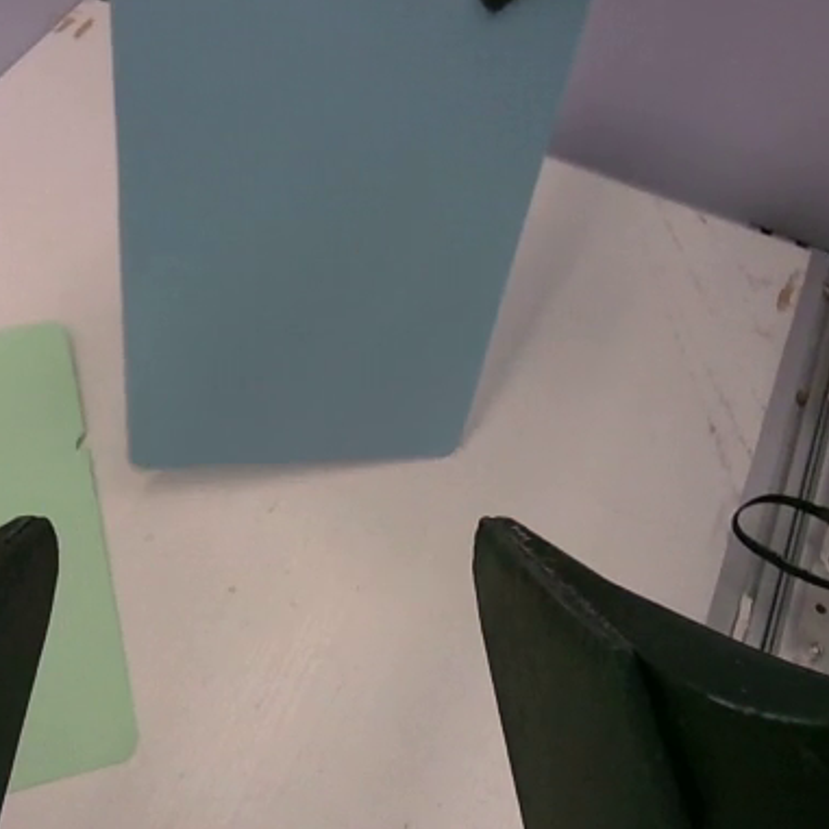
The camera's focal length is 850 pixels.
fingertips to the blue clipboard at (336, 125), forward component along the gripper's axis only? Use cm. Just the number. 27.7
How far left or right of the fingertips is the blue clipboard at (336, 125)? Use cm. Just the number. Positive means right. 2.5
